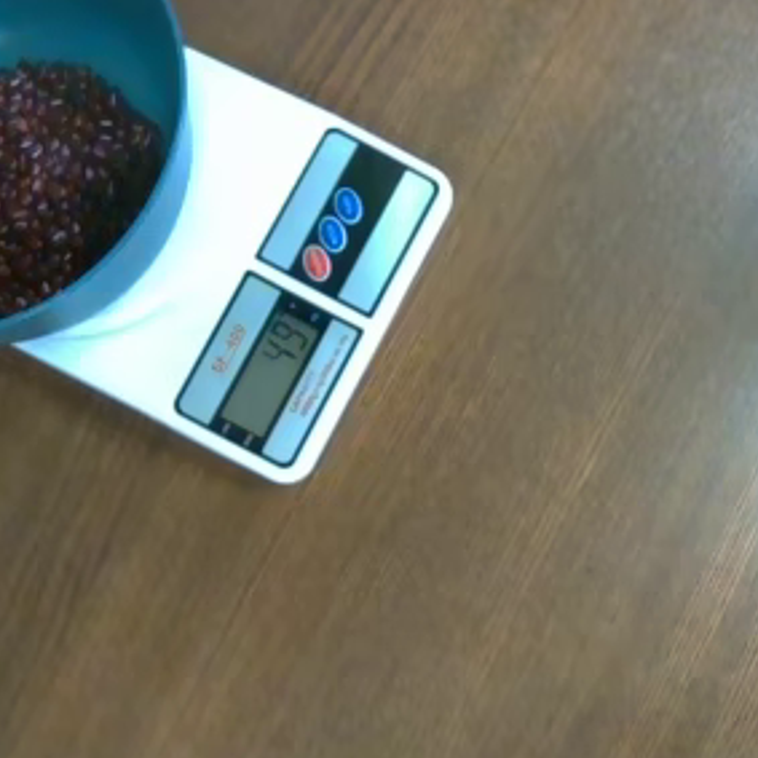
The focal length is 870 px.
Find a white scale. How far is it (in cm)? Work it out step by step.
Location: (258, 309)
Edge pixels: (158, 423), (323, 110)
Size in pixels = sqrt((323 - 158)**2 + (423 - 110)**2) = 354 px
True size ~ 15.4 cm
Distance = focal length * true size / size in pixels = 870 * 15.4 / 354 = 37.8 cm
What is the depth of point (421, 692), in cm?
36.3
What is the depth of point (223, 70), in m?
0.380
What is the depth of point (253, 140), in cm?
37.6
